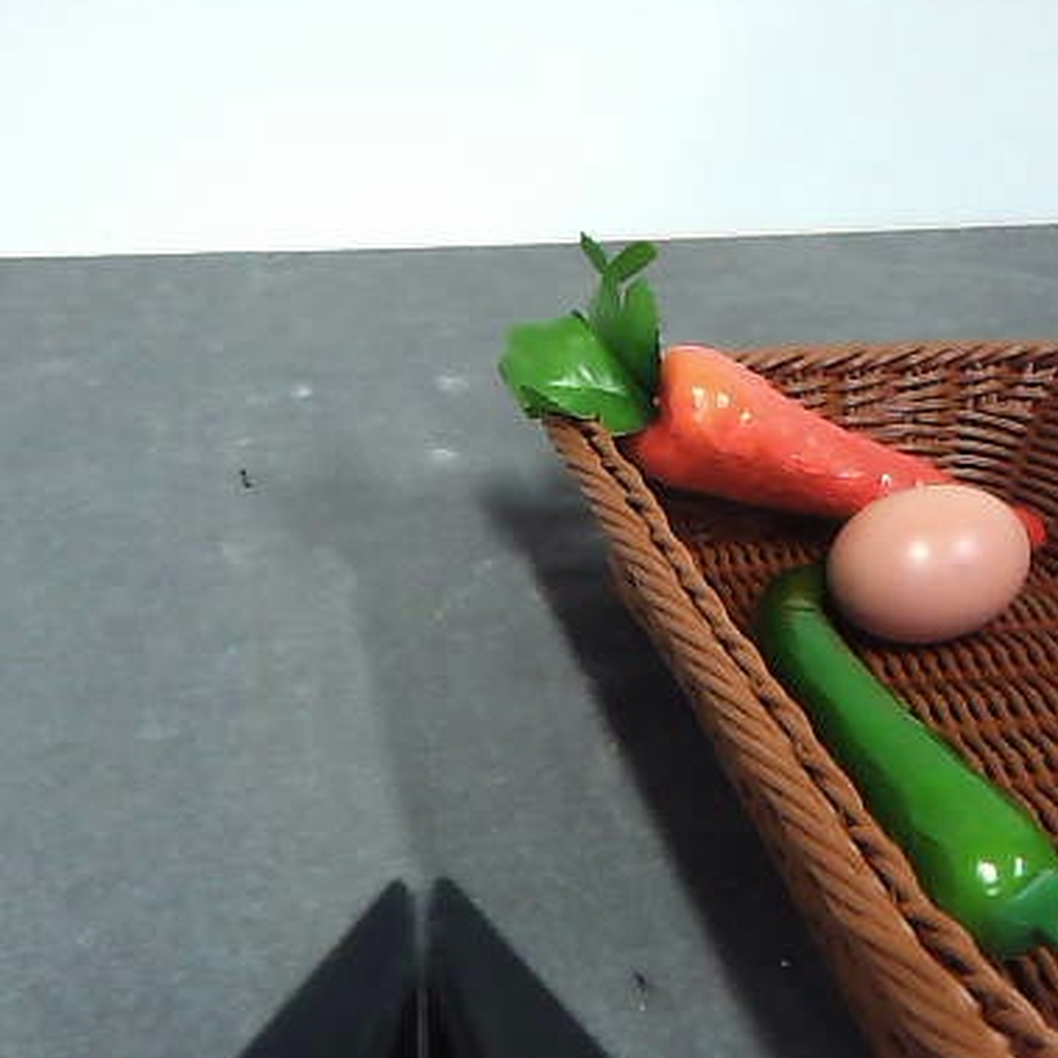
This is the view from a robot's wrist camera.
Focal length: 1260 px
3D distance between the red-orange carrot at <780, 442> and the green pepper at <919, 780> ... 131 mm.
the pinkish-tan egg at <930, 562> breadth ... 53 mm.
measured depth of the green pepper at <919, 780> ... 274 mm.
